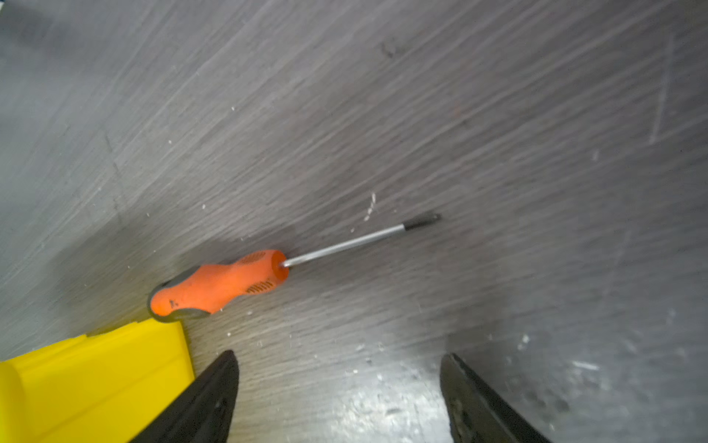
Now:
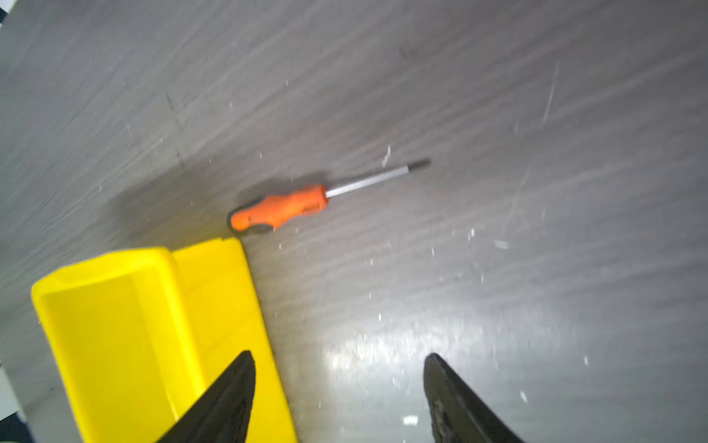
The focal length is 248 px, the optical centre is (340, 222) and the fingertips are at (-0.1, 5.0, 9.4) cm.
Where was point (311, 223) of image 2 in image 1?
[268, 303]
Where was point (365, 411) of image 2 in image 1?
out of view
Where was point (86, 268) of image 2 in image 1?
out of view
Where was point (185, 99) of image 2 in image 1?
[123, 139]
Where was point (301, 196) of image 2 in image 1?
[243, 269]
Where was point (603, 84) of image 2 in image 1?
out of view
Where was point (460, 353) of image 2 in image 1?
out of view
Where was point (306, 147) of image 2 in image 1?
[259, 194]
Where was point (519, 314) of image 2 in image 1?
out of view
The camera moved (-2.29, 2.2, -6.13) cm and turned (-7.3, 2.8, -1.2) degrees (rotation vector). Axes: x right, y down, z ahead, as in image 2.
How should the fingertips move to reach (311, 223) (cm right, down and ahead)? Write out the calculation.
Same point in image 1: (268, 303)
Lens distortion: small
Without the rotation = (268, 303) rotated by (7.3, -2.8, 1.2) degrees = (256, 269)
Disparity in x = 256 - 311 = -55 px
Pixels from centre = 256 - 340 = -84 px
Depth = (focal length · move right - pixels from centre · move ahead) / disparity = (248 · (-2.29) - (-84) · (-6.13)) / (-55) = (-567.92 - 514.92) / (-55) = -1082.84 / (-55) = 19.7 cm
Right of the camera = (x - centre x) · depth / focal length = (311 - 340) · 19.7 / 248 = -2.3 cm
Down from the camera = (y - centre y) · depth / focal length = (223 - 222) · 19.7 / 248 = 0.1 cm
Offset = (right, down, depth) - fingertips = (-2.3, 0.1, 19.7) - (-0.1, 5.0, 9.4) = (-2.2, -4.9, 10.3) cm
Between the fingers? no
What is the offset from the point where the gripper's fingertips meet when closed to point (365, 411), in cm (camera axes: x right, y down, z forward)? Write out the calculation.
Same point in image 1: out of view, so can't triangulate
Estimated depth ≈ 21.1 cm
Right of the camera ≈ 2.1 cm
Down from the camera ≈ 15.0 cm
Offset = (right, down, depth) - fingertips = (2.1, 15.0, 21.1) - (-0.1, 5.0, 9.4) = (2.2, 10.0, 11.7) cm
Between the fingers? no
